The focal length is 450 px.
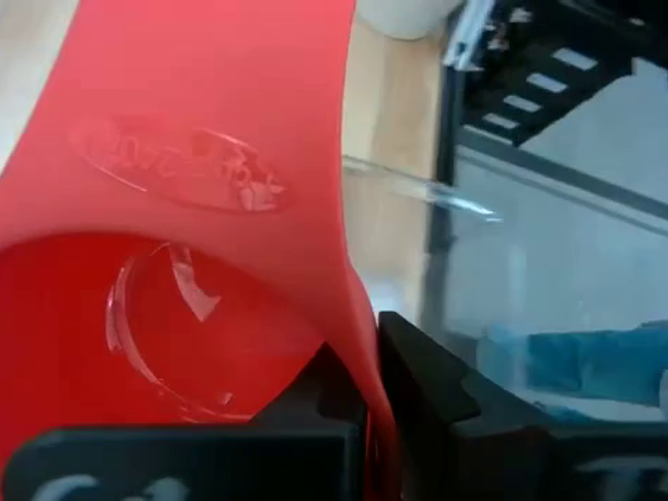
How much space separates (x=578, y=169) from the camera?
150.8 centimetres

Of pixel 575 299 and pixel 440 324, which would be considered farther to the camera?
pixel 575 299

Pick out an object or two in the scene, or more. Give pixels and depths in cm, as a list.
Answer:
- red cup [131, 306]: 13.1 cm

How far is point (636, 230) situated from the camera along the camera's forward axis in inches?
59.56

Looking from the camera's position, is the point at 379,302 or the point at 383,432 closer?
the point at 383,432

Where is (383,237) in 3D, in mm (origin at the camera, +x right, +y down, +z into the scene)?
(36, -10, 332)

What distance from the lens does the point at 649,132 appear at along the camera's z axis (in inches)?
65.91

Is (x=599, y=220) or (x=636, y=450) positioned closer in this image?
(x=636, y=450)

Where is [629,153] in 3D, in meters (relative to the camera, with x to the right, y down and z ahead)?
(1.056, -0.346, 1.610)

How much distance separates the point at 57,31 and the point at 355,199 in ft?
0.761

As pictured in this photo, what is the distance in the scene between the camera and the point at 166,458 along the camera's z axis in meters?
0.035

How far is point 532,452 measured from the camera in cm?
3.9

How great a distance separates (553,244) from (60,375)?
4.822 ft

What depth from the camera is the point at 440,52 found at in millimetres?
402

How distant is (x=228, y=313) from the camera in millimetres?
134

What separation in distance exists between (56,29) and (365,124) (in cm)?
22.4

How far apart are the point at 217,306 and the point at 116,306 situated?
0.029m

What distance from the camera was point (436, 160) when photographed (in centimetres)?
36.6
